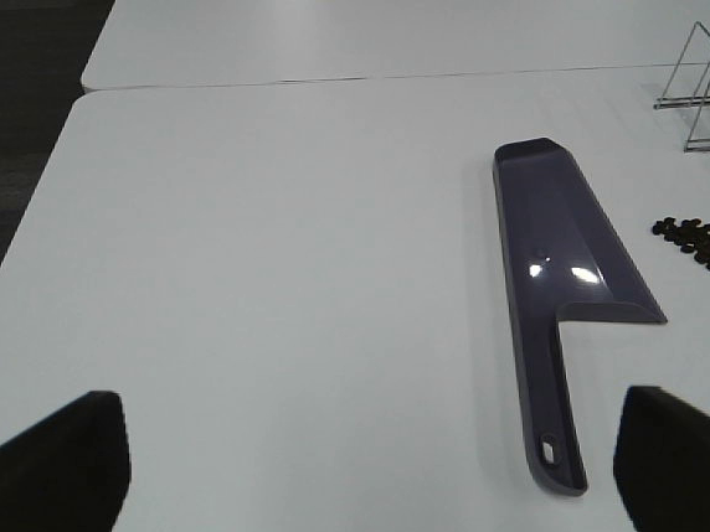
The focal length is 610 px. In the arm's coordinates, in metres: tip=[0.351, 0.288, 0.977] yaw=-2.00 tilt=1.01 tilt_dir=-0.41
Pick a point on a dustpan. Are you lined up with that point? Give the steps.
Dustpan: pixel (561, 247)
Spot straight below the gripper: below the image
Gap right in the image ≈ 0.154 m
Gap up in the image ≈ 0.269 m
Image right, in the arm's axes = (cos(yaw), sin(yaw)) = (cos(-2.00), sin(-2.00)) = (-0.416, -0.909)
Image up, in the arm's axes = (-sin(yaw), cos(yaw)) = (0.909, -0.416)
Move = gap right × image right + gap up × image up = 0.154 × (-0.416, -0.909) + 0.269 × (0.909, -0.416) = (0.180, -0.252) m
Goal = tip + move = (0.351, 0.288) + (0.180, -0.252) = (0.531, 0.036) m
Length of the move = √(0.180² + (-0.252)²) = 0.310 m
Lined up (within 0.02 m)? 0.310 ≥ 0.02, so no
